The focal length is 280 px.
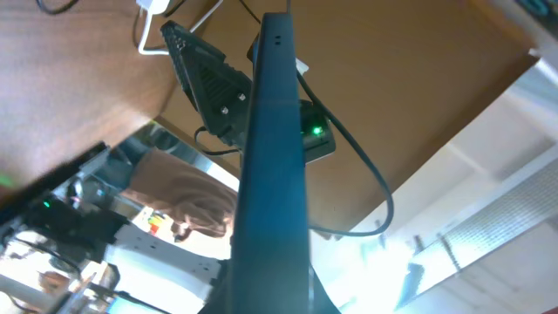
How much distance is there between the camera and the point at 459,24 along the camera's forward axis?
0.735 meters

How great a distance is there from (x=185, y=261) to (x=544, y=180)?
10.442ft

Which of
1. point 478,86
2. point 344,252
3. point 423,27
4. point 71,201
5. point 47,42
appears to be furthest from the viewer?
point 344,252

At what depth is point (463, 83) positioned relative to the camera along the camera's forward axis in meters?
0.795

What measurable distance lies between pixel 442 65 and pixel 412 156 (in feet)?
0.929

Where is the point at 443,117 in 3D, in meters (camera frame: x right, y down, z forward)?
(0.490, -0.120, 0.842)

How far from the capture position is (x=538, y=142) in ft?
8.119

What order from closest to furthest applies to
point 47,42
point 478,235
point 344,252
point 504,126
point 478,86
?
point 47,42, point 478,86, point 504,126, point 478,235, point 344,252

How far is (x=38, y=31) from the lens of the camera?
12.06 inches

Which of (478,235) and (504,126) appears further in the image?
(478,235)

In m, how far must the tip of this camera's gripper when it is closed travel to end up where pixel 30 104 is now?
0.429

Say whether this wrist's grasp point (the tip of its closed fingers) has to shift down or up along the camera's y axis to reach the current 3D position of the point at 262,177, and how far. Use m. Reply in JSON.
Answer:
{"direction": "up", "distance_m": 0.028}

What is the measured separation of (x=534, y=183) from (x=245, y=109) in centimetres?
322.2

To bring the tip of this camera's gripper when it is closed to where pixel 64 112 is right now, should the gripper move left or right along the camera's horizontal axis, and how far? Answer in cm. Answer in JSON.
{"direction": "left", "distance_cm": 33.6}

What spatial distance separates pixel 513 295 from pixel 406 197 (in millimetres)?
1456

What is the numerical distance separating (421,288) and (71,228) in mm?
3434

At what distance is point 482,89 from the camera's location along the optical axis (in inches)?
31.35

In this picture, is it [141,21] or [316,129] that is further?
[141,21]

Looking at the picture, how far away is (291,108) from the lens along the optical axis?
0.312ft

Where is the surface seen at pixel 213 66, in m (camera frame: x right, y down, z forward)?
(-0.059, -0.081, 0.252)

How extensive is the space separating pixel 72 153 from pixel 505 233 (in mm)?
3418

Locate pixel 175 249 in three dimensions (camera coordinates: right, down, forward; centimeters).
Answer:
(-19.6, 17.4, 53.0)

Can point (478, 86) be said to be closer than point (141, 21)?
No

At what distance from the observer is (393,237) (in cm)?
306.3

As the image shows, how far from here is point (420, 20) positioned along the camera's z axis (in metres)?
0.741

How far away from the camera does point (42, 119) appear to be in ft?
1.315

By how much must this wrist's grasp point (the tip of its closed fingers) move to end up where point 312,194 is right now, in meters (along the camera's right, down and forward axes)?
(0.120, 0.102, 0.933)
